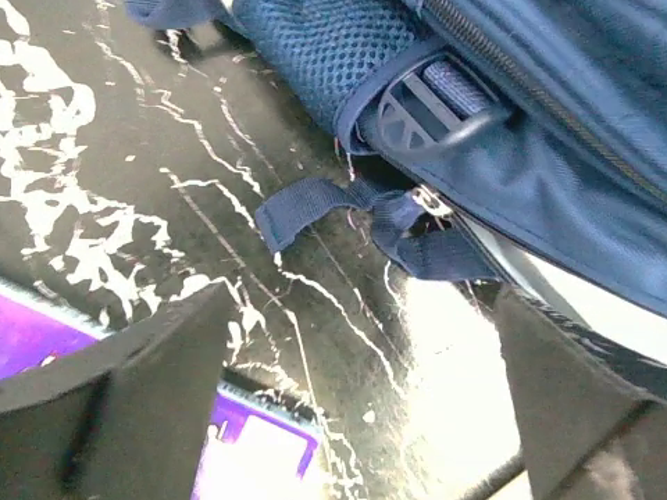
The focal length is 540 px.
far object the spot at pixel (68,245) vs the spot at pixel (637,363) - the spot at pixel (68,245)
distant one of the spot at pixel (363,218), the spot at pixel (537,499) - the spot at pixel (363,218)
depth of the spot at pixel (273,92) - 27 cm
